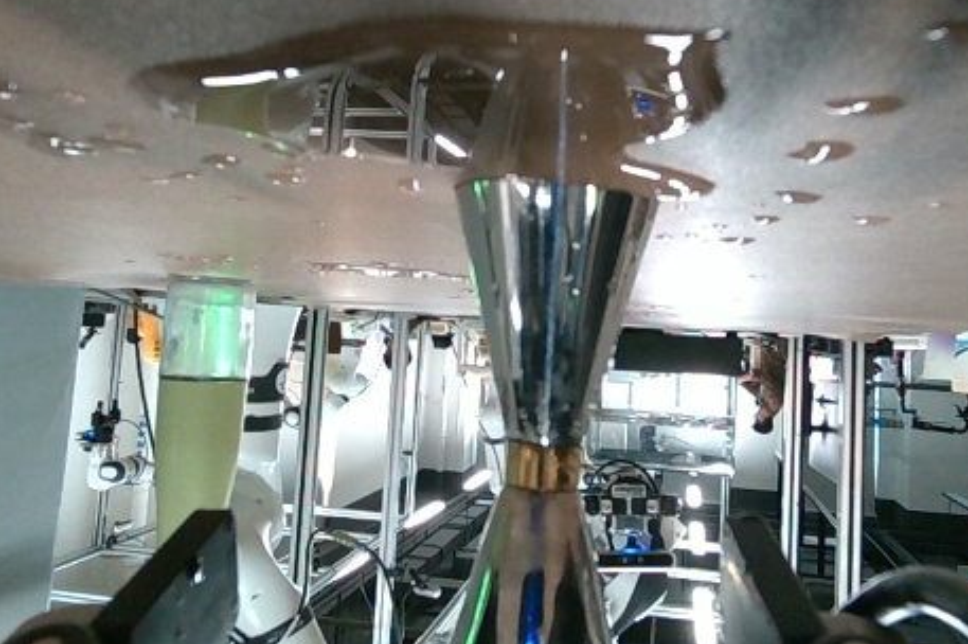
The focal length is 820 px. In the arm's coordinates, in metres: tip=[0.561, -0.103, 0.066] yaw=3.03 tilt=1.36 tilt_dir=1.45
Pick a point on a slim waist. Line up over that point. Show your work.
Slim waist: at (545, 439)
Going straight down, the gripper lands at: (494, 194)
Gap right in the image ≈ 0.013 m
Gap up in the image ≈ 0.013 m (as if seen from straight overhead; perspective puts the point's pixel below the landing spot)
Image right, in the arm's axes = (cos(yaw), sin(yaw)) = (cos(3.03), sin(3.03)) = (-0.994, 0.111)
Image up, in the arm's axes = (-sin(yaw), cos(yaw)) = (-0.111, -0.994)
Move = gap right × image right + gap up × image up = 0.013 × (-0.994, 0.111) + 0.013 × (-0.111, -0.994) = (-0.014, -0.011) m
New position = tip + move = (0.561, -0.103) + (-0.014, -0.011) = (0.547, -0.114) m
Length of the move = √((-0.014)² + (-0.011)²) = 0.018 m
Lined up before moving (within 0.02 m)? 0.018 < 0.02, so yes
